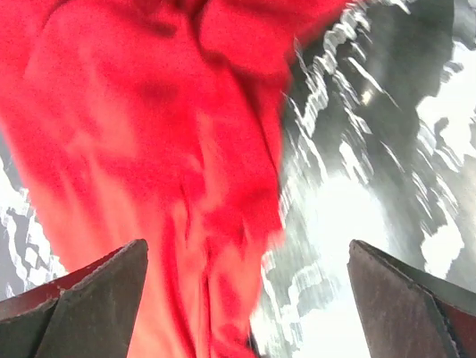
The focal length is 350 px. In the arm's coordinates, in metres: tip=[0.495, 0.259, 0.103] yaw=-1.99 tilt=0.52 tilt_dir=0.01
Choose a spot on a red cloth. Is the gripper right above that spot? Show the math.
Red cloth: pixel (134, 95)
Where the gripper would land: (277, 183)
Error right in the picture ≈ -0.075 m
Error up in the picture ≈ 0.056 m
Picture right, in the arm's axes = (cos(yaw), sin(yaw)) = (cos(-1.99), sin(-1.99)) = (-0.407, -0.913)
Picture up, in the arm's axes = (-sin(yaw), cos(yaw)) = (0.913, -0.407)
Move = error right · picture right + error up · picture up = -0.075 · (-0.407, -0.913) + 0.056 · (0.913, -0.407) = (0.082, 0.046) m
New position = tip + move = (0.495, 0.259) + (0.082, 0.046) = (0.577, 0.305) m
Distance to move = √(0.082² + 0.046²) = 0.094 m
Lined up (within 0.02 m)? 0.094 ≥ 0.02, so no
